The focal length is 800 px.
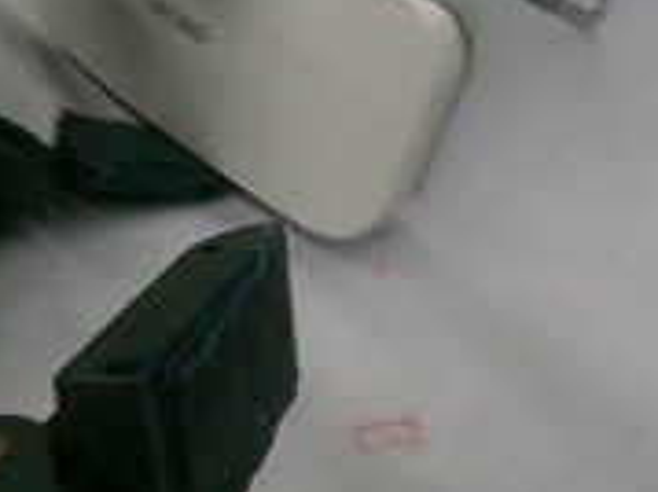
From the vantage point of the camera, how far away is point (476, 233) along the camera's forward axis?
0.210 m

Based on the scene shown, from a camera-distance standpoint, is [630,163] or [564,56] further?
[564,56]

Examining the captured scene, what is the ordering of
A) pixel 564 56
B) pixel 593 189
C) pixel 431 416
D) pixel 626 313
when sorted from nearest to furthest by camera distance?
1. pixel 431 416
2. pixel 626 313
3. pixel 593 189
4. pixel 564 56

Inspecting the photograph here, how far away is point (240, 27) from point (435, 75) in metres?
0.053

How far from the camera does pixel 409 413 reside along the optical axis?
0.174 metres

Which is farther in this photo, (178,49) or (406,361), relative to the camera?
(178,49)

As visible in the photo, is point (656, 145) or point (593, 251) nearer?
point (593, 251)

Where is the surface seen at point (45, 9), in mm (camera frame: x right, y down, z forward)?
(-76, -66, 244)

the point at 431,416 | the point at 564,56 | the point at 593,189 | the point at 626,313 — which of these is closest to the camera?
the point at 431,416

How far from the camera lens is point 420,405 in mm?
174

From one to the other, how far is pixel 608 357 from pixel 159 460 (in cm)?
14.0

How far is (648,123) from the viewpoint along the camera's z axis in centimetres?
24.8

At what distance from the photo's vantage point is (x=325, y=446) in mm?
168

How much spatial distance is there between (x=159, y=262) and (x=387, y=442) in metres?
0.069

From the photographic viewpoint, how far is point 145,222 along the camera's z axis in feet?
0.675

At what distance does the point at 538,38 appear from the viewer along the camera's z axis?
0.274 meters

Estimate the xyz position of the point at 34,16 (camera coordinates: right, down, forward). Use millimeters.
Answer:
(-83, -67, 257)

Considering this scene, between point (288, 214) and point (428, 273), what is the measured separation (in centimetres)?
3.7

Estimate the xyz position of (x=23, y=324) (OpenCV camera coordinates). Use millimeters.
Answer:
(-62, 17, 184)

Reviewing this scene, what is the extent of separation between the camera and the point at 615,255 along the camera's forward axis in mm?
208

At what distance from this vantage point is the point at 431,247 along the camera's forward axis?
0.205 m

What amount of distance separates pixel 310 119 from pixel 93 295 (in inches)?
2.44

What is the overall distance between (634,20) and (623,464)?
18.9 cm
